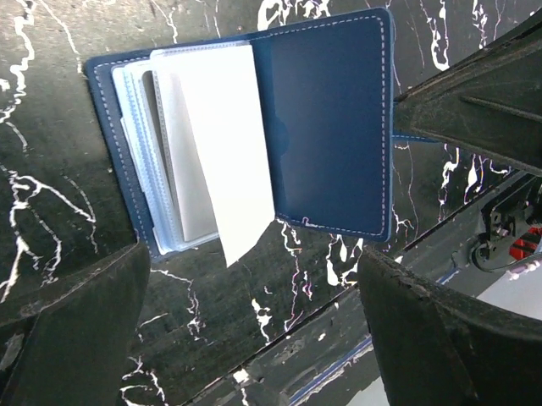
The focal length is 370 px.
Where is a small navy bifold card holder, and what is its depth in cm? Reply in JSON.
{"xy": [246, 117], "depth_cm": 18.6}
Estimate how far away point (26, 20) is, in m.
0.145
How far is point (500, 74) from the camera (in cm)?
16.2
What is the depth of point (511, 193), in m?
0.385
